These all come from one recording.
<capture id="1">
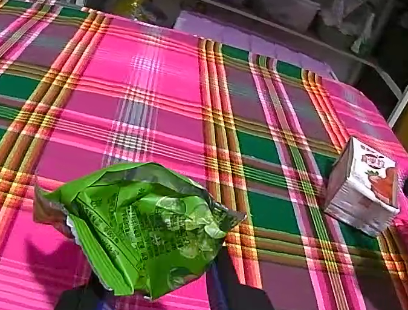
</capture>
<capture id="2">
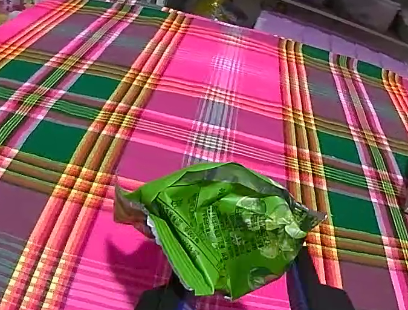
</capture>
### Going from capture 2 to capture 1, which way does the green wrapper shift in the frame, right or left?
left

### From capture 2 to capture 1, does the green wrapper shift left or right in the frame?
left

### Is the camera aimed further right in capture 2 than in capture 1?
no

